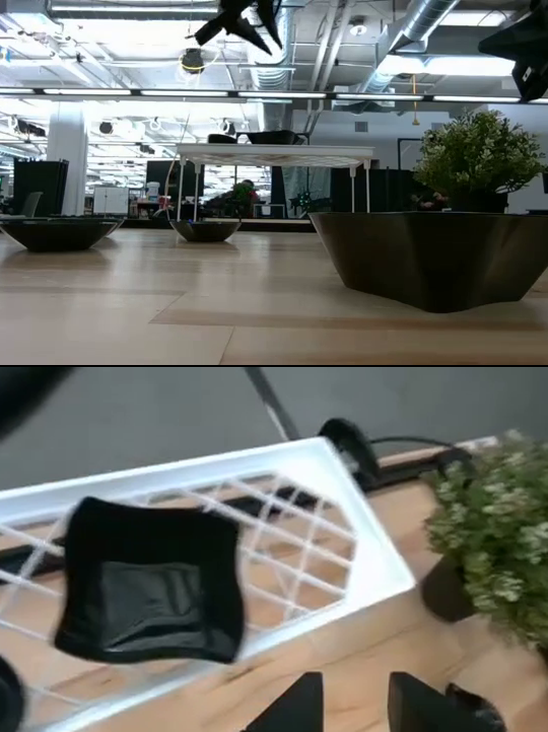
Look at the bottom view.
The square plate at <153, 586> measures 4 inches across.
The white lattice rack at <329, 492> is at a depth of 14 inches.
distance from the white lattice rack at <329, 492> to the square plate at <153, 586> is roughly 6 inches
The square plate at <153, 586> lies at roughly 10 inches from the camera.
